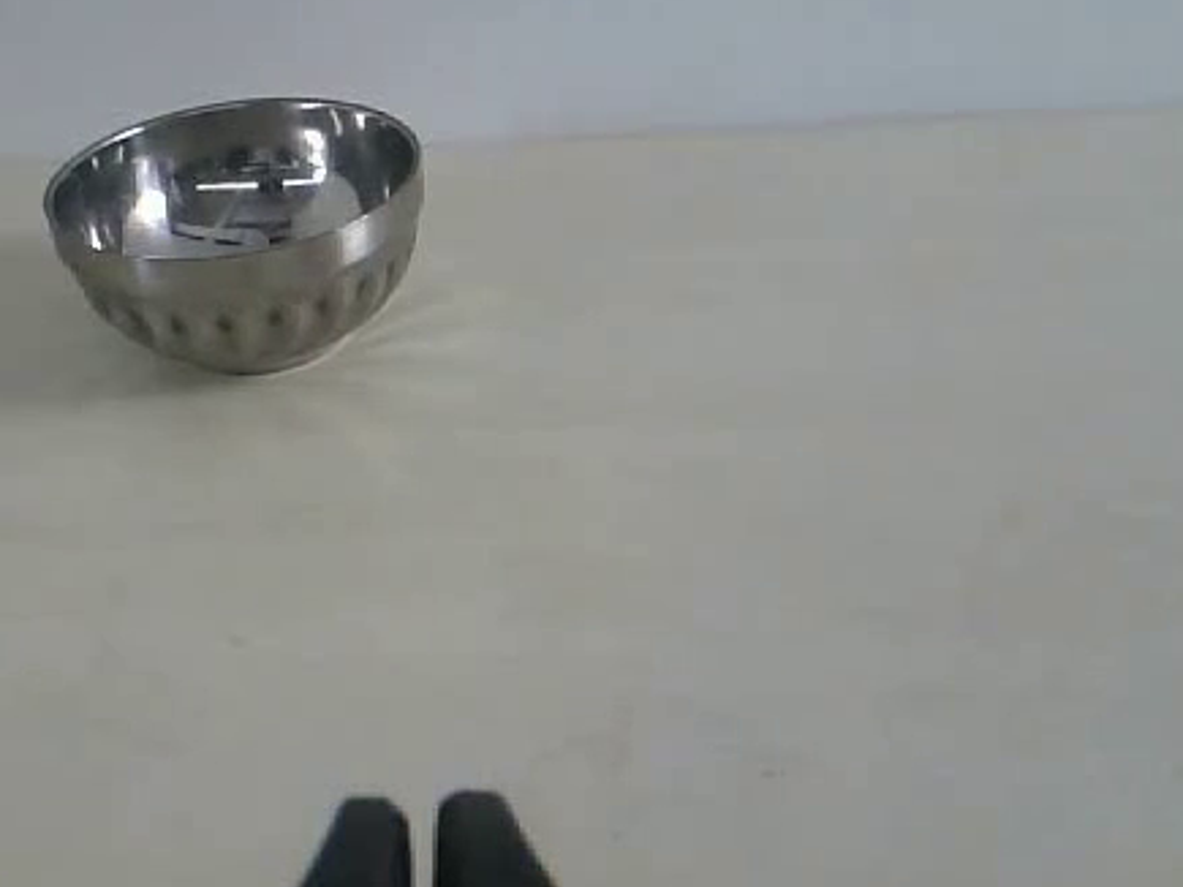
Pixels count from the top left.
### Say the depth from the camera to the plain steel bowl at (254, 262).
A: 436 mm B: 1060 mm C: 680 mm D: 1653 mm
A: 436 mm

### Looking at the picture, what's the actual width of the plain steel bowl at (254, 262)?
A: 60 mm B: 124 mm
B: 124 mm

